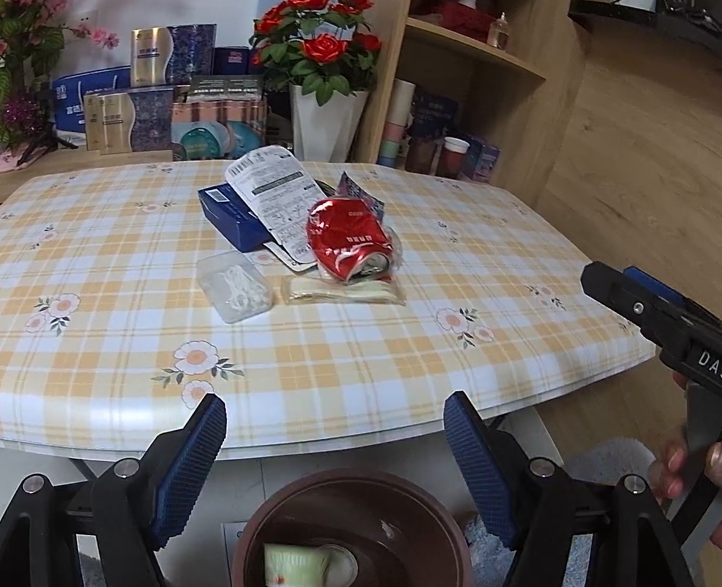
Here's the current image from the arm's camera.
Prompt: In this picture, how far from the camera is the spot at (x=497, y=142), in cm? Round it.
Response: 93 cm

Prompt: Roughly how far is the spot at (x=60, y=264) from the spot at (x=406, y=412) in the actual scene, in cm? Round it.
Response: 43 cm

Prompt: Camera-to-spot at (x=369, y=245) range, in cm? Round it.
Response: 36 cm

Prompt: Does the gap between the lens and the spot at (x=406, y=412) exceed 46 cm? Yes or no?
Response: No

Prompt: Distance, the spot at (x=497, y=142) to the spot at (x=369, y=245), in cm? Round it.
Response: 79 cm

Prompt: From the camera's point of view, is the spot at (x=60, y=264) more than 50 cm away? Yes or no?
Response: No

Prompt: Work out how far the spot at (x=415, y=211) is from the camera's viewpoint. I need it in cm. Round it.
Response: 61 cm

